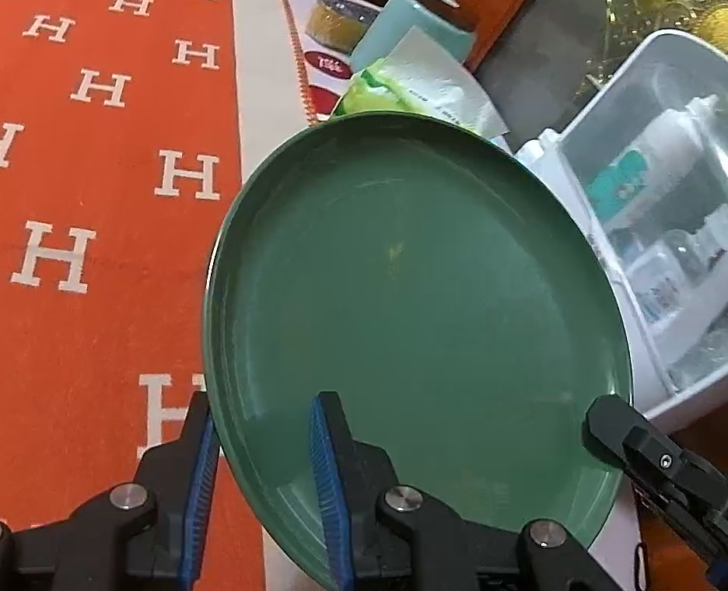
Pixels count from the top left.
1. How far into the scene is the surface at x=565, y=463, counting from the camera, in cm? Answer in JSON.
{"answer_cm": 16.8}
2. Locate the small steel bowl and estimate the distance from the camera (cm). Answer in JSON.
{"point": null, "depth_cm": null}
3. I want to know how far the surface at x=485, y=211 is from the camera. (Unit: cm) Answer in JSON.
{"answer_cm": 19.6}
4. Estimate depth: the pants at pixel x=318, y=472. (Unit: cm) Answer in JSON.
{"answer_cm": null}
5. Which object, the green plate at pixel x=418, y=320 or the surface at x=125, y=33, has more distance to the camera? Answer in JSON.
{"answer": "surface at x=125, y=33"}
